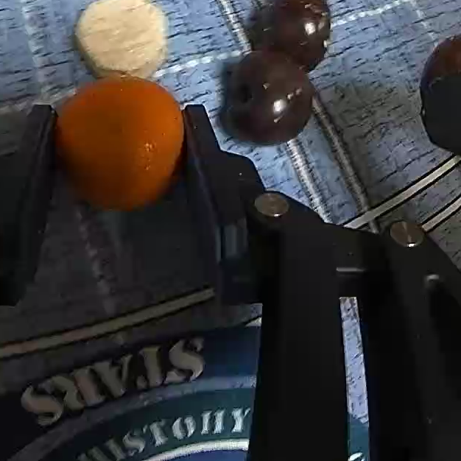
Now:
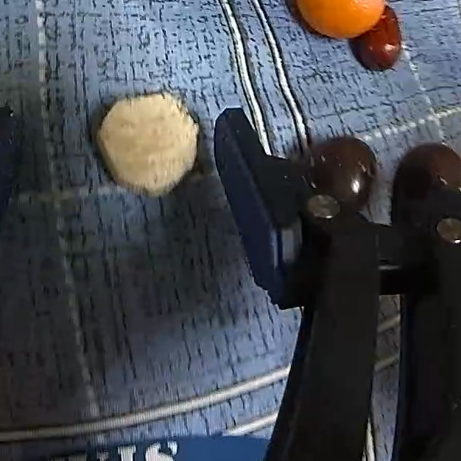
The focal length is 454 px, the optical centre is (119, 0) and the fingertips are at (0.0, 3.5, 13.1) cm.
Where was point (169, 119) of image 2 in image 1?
[137, 9]
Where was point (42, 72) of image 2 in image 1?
out of view
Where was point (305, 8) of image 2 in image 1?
out of view
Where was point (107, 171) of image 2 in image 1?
[88, 68]
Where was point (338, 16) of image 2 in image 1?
out of view
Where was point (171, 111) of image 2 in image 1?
[139, 3]
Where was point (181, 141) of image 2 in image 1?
[151, 26]
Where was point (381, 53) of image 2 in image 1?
out of view
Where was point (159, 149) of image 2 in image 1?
[131, 36]
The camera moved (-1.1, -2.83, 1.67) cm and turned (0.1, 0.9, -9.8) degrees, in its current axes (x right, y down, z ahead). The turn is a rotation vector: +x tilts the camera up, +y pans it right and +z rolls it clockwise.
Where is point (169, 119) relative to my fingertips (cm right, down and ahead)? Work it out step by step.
Same point in image 1: (137, 9)
Lens distortion: small
With the camera's turn undone = (137, 9) rotated by (-0.1, -0.9, 9.8) degrees = (128, 12)
Parallax in y = 12 - 119 = -107 px
Pixels from centre = 12 - 0 = 12 px
Depth = (focal length · move down - pixels from centre · move ahead) / parallax = (454 · (-2.83) - 12 · 1.67) / (-107) = (-1284.82 - 20.04) / (-107) = -1304.86 / (-107) = 12.2 cm
Right of the camera = (x - centre x) · depth / focal length = (169 - 119) · 12.2 / 454 = 1.3 cm
Down from the camera = (y - centre y) · depth / focal length = (119 - 0) · 12.2 / 454 = 3.2 cm
From the fingertips = (right, down, depth) - fingertips = (1.3, 3.2, 12.2) - (0.0, 3.5, 13.1) = (1.3, -0.3, -0.9) cm
Would closing now pinch that exact spot? yes
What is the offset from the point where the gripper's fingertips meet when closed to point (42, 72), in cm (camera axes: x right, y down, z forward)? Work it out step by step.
Same point in image 1: out of view, so can't triangulate
Depth by eye ≈ 13.3 cm
Right of the camera = (x - centre x) · depth / focal length = (42 - 119) · 13.3 / 454 = -2.3 cm
Down from the camera = (y - centre y) · depth / focal length = (72 - 0) · 13.3 / 454 = 2.1 cm
From the fingertips = (right, down, depth) - fingertips = (-2.3, 2.1, 13.3) - (0.0, 3.5, 13.1) = (-2.3, -1.4, 0.2) cm
Would closing now pinch that exact spot? maybe
